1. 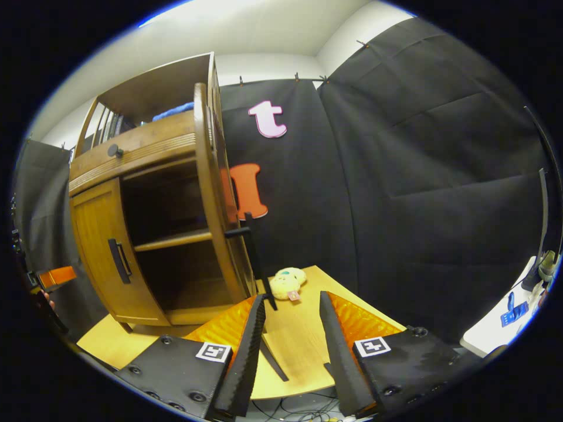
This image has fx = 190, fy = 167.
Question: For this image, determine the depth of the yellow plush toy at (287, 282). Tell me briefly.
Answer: Roughly 69.5 cm from the viewpoint.

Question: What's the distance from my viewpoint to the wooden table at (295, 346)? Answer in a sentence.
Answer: It's roughly 38.5 cm from the lens.

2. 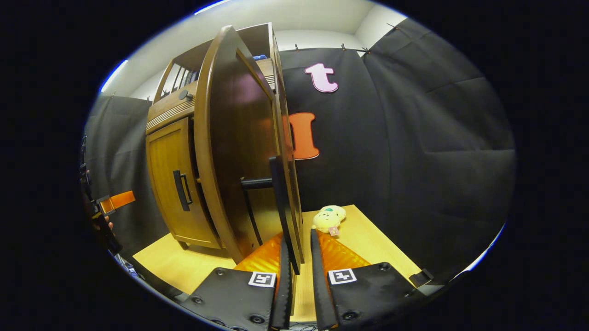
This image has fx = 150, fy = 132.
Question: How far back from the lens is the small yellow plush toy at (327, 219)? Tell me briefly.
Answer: Roughly 62.3 cm.

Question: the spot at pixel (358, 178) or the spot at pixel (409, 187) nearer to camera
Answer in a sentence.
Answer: Pretty sure it's the spot at pixel (409, 187).

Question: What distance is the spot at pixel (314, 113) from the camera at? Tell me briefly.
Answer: 87.8 cm or so.

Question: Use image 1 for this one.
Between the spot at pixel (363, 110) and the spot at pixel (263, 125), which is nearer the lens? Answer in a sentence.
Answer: The spot at pixel (363, 110) is in front.

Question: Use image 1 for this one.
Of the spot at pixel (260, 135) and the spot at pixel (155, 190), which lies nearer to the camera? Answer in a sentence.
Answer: I'd say the spot at pixel (155, 190).

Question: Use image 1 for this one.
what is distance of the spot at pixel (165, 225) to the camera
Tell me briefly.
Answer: Looks like 70.9 cm.

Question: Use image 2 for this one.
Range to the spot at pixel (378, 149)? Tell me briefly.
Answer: 85.3 cm from the camera.

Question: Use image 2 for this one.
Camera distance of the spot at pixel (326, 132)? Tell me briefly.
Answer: Around 88.8 cm.

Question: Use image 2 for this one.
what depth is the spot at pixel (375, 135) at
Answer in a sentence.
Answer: The spot at pixel (375, 135) sits about 84.6 cm away.

